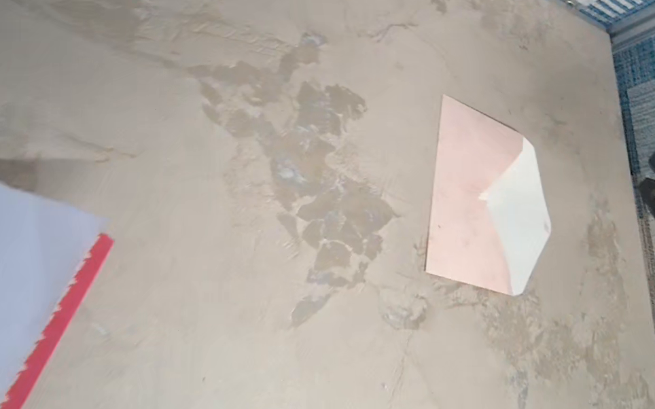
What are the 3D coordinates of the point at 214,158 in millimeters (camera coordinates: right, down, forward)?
(-68, -28, 309)

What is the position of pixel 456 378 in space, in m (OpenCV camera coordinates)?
(0.110, 0.138, 0.377)

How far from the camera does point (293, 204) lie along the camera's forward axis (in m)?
0.330

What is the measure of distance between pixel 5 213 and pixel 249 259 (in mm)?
120

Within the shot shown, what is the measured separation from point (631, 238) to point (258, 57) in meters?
0.544

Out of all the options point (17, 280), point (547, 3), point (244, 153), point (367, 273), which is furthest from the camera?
point (547, 3)

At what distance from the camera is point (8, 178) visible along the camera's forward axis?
26.1 centimetres

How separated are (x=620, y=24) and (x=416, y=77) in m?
0.483

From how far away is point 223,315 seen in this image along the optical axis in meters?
0.296

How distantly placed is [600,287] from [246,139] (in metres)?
0.453

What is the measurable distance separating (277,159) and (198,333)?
0.115m

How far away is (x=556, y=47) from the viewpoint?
545mm

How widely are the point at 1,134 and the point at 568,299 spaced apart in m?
0.495

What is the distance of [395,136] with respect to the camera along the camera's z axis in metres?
0.385

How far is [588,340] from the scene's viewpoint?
0.481 m

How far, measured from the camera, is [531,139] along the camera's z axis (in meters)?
0.485

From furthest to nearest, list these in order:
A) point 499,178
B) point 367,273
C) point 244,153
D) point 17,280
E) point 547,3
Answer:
point 547,3 > point 499,178 > point 367,273 > point 244,153 > point 17,280

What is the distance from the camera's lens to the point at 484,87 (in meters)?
0.457

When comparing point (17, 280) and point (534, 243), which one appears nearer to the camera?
point (17, 280)

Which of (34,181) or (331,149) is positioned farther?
(331,149)

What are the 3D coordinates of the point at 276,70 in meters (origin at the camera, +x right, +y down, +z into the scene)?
(-0.033, -0.091, 0.340)

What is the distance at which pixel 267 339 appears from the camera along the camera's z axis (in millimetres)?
306

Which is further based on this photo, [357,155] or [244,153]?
[357,155]
